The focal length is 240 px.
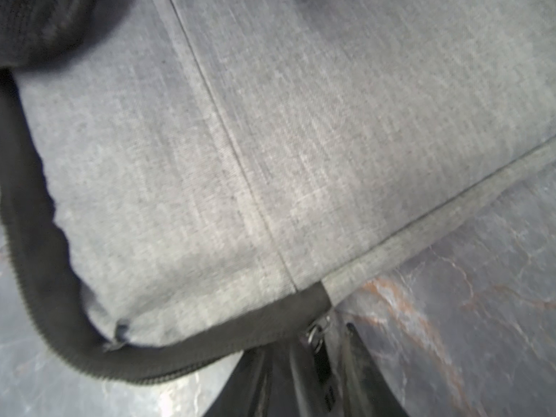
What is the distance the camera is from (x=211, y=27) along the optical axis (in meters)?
0.09

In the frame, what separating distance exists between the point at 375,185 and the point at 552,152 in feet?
0.26

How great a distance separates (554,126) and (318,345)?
0.407 feet

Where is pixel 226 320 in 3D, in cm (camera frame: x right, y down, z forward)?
(-1.6, 3.3, 7.9)

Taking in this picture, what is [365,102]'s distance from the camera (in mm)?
86

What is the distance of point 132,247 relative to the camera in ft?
0.26

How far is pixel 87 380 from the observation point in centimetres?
10.1

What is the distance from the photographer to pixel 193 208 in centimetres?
8.0

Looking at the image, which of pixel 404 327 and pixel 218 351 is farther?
pixel 404 327

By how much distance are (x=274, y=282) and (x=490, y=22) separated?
0.13 metres

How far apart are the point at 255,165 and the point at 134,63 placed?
5.8 centimetres

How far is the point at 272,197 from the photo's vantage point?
0.258ft

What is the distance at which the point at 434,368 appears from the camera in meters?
0.09

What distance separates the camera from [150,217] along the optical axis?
81mm

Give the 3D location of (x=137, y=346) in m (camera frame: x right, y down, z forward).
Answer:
(-0.044, 0.041, 0.082)

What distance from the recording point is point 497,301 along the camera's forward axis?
96mm

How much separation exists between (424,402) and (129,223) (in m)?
0.12

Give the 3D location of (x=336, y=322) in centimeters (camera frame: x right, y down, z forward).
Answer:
(2.5, 4.4, 9.9)

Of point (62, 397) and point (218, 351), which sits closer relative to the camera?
point (218, 351)

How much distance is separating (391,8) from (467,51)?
0.116 feet
